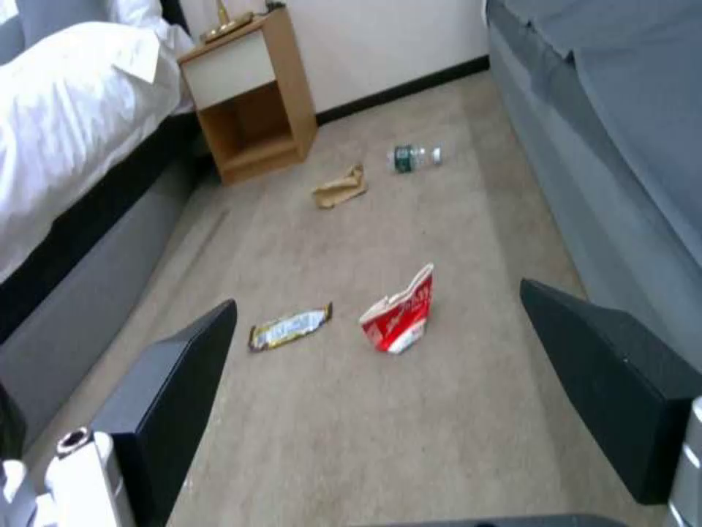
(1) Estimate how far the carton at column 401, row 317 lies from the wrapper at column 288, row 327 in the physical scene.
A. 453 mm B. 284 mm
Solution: B.
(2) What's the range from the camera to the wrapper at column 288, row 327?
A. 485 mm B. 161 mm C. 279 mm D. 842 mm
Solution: D.
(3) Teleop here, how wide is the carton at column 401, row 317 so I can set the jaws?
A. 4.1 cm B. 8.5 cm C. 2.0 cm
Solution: B.
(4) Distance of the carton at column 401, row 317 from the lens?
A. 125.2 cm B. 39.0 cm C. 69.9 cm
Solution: C.
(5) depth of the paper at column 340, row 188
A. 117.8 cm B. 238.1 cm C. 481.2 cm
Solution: A.
